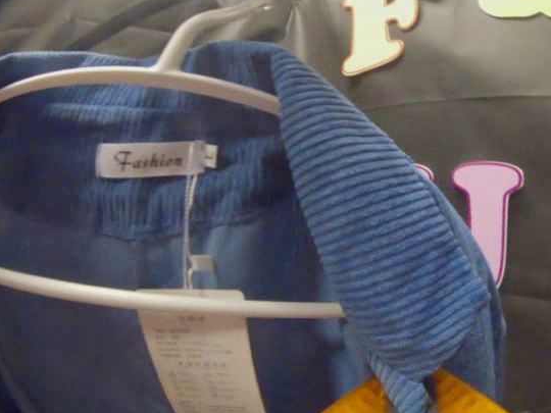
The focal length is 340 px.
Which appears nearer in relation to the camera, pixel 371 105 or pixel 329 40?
pixel 371 105

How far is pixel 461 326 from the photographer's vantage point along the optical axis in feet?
0.297

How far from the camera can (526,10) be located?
0.386 metres

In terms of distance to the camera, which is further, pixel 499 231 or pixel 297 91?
pixel 499 231

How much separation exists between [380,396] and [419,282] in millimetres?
53

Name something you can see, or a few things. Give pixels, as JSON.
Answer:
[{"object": "paper tag", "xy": [202, 366]}]

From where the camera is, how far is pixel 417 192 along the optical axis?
104 millimetres

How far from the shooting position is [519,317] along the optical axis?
37.5 centimetres

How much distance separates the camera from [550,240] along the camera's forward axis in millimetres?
348

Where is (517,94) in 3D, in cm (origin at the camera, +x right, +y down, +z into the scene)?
(37.0, -22.8, 39.9)

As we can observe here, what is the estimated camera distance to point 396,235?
3.92 inches

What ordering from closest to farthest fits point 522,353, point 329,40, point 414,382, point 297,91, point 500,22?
point 414,382
point 297,91
point 522,353
point 500,22
point 329,40

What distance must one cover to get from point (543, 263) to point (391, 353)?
43.9 centimetres

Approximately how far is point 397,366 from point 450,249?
52mm

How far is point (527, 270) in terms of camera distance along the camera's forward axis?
375 mm

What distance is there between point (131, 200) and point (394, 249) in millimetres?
107

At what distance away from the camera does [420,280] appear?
97mm

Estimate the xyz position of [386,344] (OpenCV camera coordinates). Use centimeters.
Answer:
(3.4, 5.3, 9.6)
